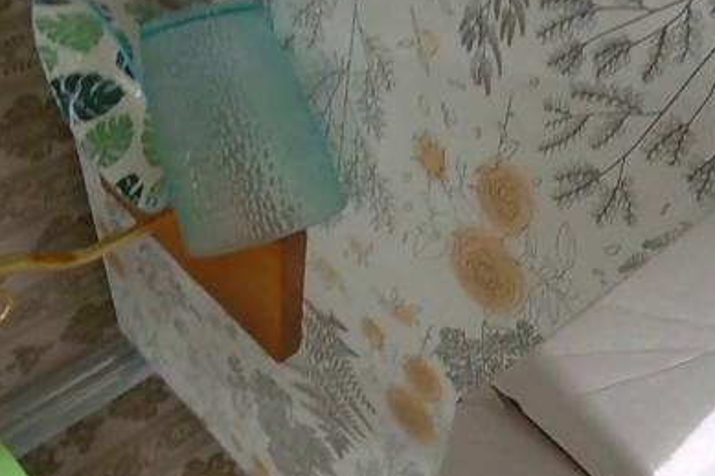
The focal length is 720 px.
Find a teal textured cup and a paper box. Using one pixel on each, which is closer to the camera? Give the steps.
Teal textured cup: pixel (252, 181), depth ≈ 29.7 cm
Paper box: pixel (682, 388), depth ≈ 11.9 cm
Comparison: 11.9 < 29.7
Answer: paper box
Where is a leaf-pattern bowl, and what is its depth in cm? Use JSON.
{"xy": [85, 34], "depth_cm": 39.0}
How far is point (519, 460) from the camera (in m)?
0.11
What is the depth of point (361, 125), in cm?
31.8
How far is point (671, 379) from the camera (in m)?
0.12
